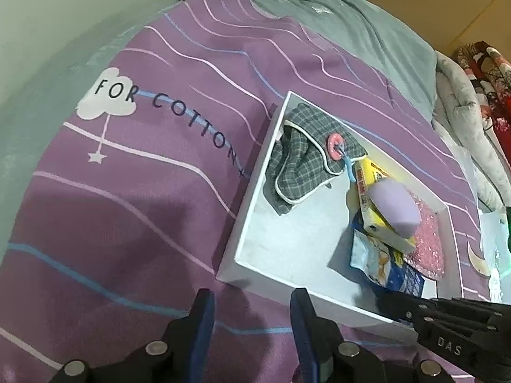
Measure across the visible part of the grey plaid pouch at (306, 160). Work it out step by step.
Actual size ≈ 5.8 cm
Edges: (282, 129), (324, 184)
Apparent size = √((324 - 282)² + (184 - 129)²) = 69 px
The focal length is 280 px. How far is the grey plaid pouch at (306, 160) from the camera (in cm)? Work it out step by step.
Depth = focal length · actual size / apparent size = 280 · 5.8 / 69 = 23.5 cm
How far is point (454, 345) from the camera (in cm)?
13.4
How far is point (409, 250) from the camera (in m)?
0.245
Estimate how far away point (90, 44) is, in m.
0.271
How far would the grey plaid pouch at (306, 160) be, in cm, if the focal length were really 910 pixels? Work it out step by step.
Depth = focal length · actual size / apparent size = 910 · 5.8 / 69 = 76.5 cm
